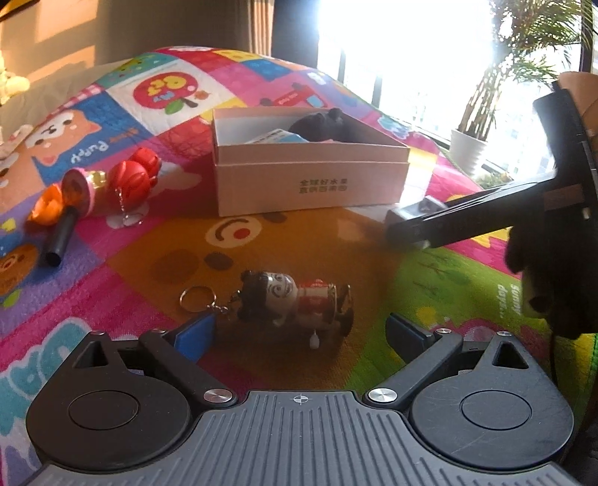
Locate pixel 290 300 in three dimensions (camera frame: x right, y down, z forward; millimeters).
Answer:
(-4, 25, 128)

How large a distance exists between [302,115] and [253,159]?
212mm

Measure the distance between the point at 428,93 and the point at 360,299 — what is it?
2.899 meters

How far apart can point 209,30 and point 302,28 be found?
0.455 m

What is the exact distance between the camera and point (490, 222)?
0.461ft

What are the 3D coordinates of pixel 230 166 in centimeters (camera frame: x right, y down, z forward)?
(-5.7, -6.6, 22.0)

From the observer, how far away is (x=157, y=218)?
0.795ft

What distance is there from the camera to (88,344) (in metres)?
0.072

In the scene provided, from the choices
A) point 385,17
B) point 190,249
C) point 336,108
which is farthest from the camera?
point 385,17

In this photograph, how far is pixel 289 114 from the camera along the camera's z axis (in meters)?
0.383

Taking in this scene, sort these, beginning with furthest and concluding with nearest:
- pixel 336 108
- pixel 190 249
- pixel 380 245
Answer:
1. pixel 336 108
2. pixel 380 245
3. pixel 190 249

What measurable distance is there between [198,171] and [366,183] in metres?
0.208

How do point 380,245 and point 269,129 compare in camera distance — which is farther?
point 269,129

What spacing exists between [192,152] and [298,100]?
0.284 metres

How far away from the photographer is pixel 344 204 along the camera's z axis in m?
0.280

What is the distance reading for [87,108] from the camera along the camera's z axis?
0.343m

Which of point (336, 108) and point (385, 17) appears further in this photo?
point (385, 17)

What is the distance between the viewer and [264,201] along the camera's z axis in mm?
251

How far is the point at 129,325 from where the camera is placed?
14.7cm

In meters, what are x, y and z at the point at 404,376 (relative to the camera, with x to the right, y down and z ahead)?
(0.030, 0.037, 0.069)

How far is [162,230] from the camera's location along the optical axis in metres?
0.227

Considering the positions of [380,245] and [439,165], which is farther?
[439,165]

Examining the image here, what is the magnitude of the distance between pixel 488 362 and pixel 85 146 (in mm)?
480
